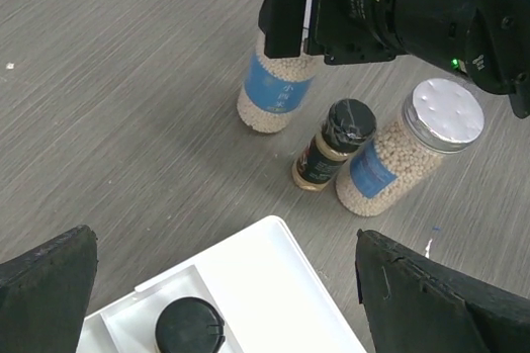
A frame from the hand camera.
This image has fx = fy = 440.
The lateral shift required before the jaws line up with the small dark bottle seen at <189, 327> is 0.9 inches to the left.
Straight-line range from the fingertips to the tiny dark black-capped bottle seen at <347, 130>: 8.8 inches.
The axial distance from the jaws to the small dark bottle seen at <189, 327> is 0.8 inches.
